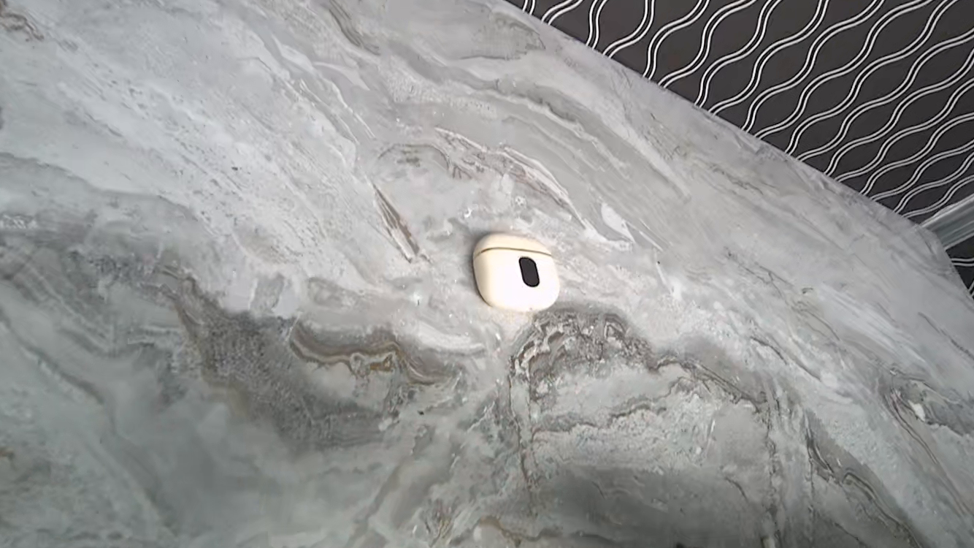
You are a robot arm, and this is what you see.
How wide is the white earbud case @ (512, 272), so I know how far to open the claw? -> roughly 50 mm
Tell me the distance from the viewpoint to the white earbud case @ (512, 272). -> roughly 281 mm
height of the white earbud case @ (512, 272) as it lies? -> roughly 24 mm
